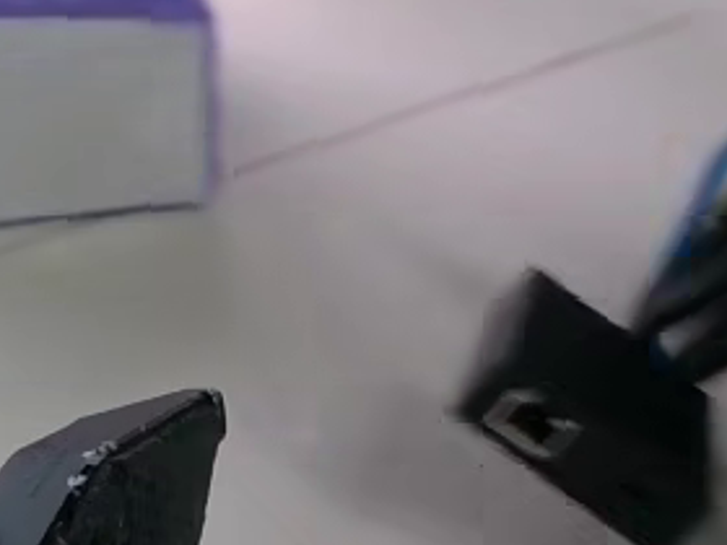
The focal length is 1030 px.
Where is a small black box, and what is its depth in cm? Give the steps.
Pixel: (572, 393)
Edges: (490, 334), (707, 493)
Size in the image = √((707 - 490)² + (493 - 334)²) = 269 px
Physical size ≈ 5.9 cm
Depth = focal length × physical size / size in the image = 1030 × 5.9 / 269 = 22.6 cm
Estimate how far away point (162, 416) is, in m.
0.09
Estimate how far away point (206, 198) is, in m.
0.30
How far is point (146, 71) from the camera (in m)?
0.27
